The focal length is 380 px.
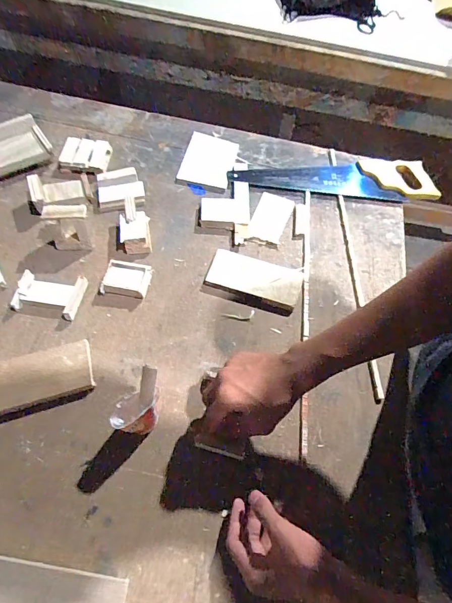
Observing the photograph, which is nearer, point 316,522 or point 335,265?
point 316,522

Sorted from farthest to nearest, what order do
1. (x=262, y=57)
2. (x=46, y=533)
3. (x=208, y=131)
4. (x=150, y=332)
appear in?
(x=262, y=57) → (x=208, y=131) → (x=150, y=332) → (x=46, y=533)

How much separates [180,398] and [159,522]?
0.153m

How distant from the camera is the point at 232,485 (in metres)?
0.486

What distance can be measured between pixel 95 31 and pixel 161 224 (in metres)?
1.005

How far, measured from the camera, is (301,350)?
430mm

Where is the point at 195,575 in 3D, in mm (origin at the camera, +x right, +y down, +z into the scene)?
(-35, 317, 438)

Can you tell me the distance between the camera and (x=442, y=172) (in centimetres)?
135.6

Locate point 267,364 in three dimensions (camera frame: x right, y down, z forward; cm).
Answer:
(4.9, 7.3, 44.2)

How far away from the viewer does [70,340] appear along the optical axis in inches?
22.16

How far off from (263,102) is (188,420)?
1.129 metres

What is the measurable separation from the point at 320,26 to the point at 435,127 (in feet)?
1.565

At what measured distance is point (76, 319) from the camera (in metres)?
0.577

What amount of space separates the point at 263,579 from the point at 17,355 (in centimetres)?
43.1

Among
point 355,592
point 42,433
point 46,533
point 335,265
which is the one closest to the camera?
point 355,592

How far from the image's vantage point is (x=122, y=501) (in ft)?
1.541

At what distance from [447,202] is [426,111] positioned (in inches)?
18.20

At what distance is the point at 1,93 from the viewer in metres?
0.812

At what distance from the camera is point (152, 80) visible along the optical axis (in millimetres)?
1348

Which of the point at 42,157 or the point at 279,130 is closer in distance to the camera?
the point at 42,157

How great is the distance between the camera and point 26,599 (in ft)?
1.305

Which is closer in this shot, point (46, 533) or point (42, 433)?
point (46, 533)

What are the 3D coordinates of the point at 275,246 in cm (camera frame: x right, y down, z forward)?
(8.7, -9.5, 65.9)
